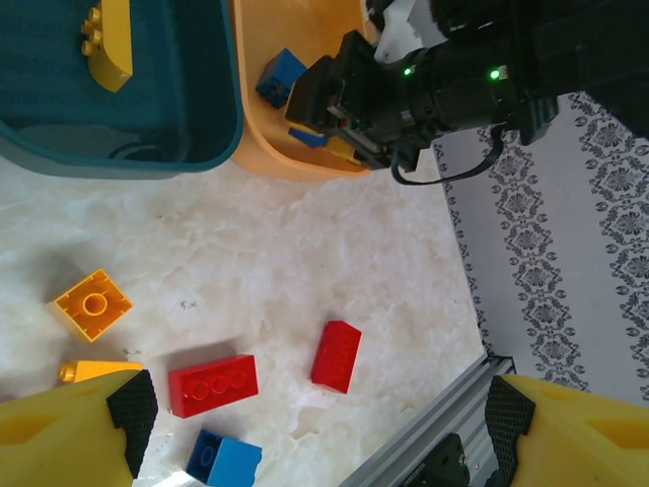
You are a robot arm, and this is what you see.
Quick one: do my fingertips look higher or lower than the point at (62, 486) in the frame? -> higher
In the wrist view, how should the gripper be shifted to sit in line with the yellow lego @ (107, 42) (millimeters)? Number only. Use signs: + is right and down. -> (-146, -79)
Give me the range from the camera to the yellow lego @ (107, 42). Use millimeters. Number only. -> 269
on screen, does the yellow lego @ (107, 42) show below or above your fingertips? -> above
